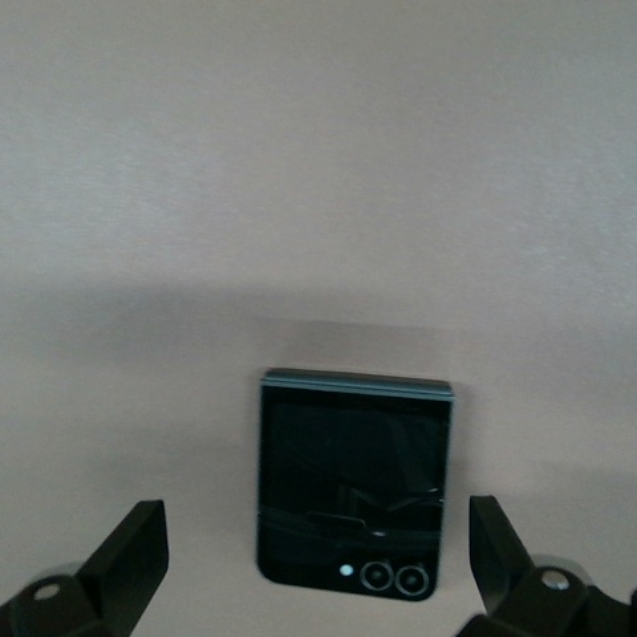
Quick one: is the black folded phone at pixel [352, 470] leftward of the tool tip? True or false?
false
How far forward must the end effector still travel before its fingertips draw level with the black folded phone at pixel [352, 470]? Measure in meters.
Close to 0.028m.
